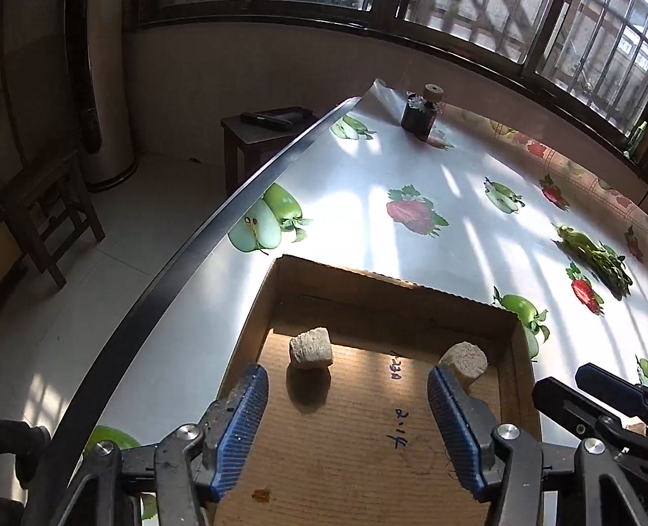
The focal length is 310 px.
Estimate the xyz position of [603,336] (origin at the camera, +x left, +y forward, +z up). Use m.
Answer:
(-0.345, 0.263, -0.084)

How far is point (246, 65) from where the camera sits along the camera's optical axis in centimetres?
115.6

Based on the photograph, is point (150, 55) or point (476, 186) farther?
point (150, 55)

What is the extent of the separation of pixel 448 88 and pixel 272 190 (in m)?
1.044

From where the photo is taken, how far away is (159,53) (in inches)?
46.34

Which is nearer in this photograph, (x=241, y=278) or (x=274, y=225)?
(x=241, y=278)

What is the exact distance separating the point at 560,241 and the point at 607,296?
0.115 m

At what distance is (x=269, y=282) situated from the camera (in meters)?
0.215

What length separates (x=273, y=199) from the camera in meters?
0.289

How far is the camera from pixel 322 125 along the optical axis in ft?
1.462

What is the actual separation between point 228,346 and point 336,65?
3.963 feet

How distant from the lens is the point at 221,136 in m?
1.467

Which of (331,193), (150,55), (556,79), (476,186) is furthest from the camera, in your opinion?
(150,55)

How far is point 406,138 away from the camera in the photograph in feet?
1.612

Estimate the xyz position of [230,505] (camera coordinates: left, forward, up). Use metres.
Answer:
(0.059, 0.137, -0.140)

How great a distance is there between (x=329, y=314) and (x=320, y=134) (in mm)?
269

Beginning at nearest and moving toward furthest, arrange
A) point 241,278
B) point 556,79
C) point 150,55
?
point 241,278
point 556,79
point 150,55

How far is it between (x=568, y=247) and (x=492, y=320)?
28.7cm

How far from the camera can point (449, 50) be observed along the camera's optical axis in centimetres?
96.9

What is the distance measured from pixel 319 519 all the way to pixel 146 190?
1711 mm

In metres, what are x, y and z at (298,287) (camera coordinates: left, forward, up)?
(0.019, 0.236, -0.018)

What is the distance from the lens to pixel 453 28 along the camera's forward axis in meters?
0.919

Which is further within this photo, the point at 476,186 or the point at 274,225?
the point at 476,186
